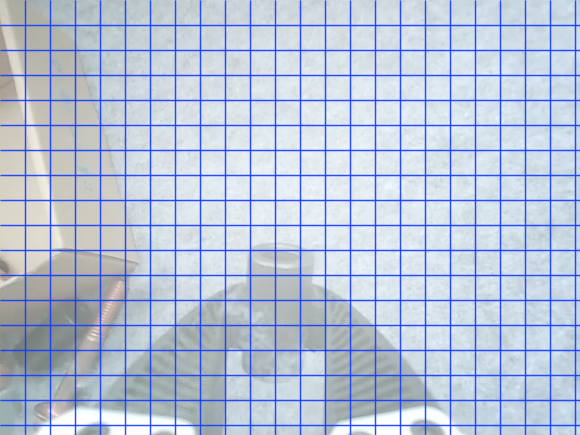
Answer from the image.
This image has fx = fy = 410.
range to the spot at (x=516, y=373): 16 centimeters
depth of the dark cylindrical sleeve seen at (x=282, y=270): 10 centimeters
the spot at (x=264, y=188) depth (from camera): 20 centimeters
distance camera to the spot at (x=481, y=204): 17 centimeters
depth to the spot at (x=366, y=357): 9 centimeters
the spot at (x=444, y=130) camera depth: 18 centimeters
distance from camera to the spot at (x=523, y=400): 15 centimeters
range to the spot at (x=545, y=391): 15 centimeters
